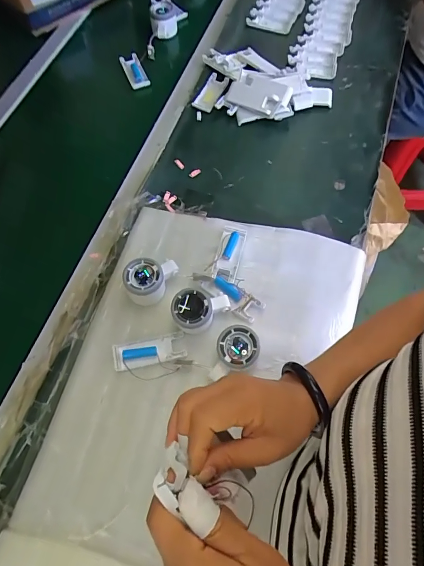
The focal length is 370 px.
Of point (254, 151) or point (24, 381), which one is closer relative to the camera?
point (24, 381)

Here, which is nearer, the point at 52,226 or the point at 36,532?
the point at 36,532

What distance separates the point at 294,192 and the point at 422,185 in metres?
1.274

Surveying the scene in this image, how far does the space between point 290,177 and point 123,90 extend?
62.4 centimetres

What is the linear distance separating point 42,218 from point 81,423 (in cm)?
60.0

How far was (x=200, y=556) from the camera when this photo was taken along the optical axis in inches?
8.56

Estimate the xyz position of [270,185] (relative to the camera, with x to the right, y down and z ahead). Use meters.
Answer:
(0.108, -0.179, 0.672)

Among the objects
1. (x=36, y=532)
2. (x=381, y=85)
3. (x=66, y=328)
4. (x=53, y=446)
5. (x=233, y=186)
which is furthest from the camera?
(x=381, y=85)

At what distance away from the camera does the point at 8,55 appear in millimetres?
1001

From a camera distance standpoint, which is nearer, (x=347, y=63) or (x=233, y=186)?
(x=233, y=186)

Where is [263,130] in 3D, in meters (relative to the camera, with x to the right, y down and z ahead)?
(0.104, -0.307, 0.737)

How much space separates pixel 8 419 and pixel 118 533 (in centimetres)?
21.1

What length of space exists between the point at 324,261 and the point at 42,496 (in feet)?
1.718

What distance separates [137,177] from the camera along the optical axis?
2.213ft

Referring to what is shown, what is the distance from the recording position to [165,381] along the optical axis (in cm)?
51.9

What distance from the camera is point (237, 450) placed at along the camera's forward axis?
0.898ft

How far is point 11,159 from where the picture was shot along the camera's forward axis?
84.2cm

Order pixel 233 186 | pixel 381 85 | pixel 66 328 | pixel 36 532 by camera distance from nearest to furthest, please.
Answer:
pixel 36 532
pixel 66 328
pixel 233 186
pixel 381 85

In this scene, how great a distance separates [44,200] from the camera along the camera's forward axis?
90.4 centimetres

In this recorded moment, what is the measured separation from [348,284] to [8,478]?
21.97 inches

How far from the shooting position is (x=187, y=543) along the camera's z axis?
22.5cm

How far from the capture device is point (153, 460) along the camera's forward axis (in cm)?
49.6

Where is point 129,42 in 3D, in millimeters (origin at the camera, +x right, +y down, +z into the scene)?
(-230, -667, 1017)
